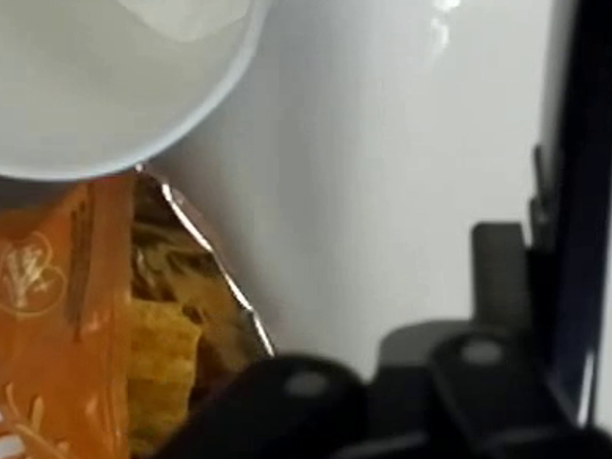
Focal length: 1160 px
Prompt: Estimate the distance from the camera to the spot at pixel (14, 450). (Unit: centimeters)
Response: About 29.1 centimetres.

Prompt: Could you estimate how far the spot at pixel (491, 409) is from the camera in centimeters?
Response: About 11.4 centimetres.

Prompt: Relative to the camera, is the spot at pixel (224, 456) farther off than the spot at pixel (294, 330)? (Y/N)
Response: N.

